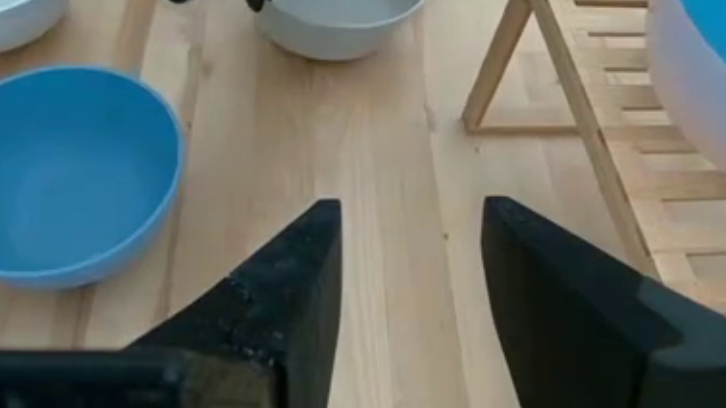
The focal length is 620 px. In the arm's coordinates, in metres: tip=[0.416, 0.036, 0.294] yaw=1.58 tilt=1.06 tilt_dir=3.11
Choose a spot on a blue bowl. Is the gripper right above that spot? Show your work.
Blue bowl: pixel (52, 156)
Where the gripper would land: below the picture
Gap right in the picture ~ -0.198 m
Gap up in the picture ~ 0.193 m
Picture right, in the arm's axes = (cos(yaw), sin(yaw)) = (cos(1.58), sin(1.58)) = (-0.009, 1.000)
Picture up, in the arm's axes = (-sin(yaw), cos(yaw)) = (-1.000, -0.009)
Move = gap right * picture right + gap up * picture up = -0.198 * (-0.009, 1.000) + 0.193 * (-1.000, -0.009) = (-0.191, -0.200) m
Target = tip + move = (0.416, 0.036) + (-0.191, -0.200) = (0.225, -0.164) m
Distance to move = sqrt((-0.191)**2 + (-0.200)**2) = 0.277 m
Lined up (within 0.02 m)? 0.277 >= 0.02, so no
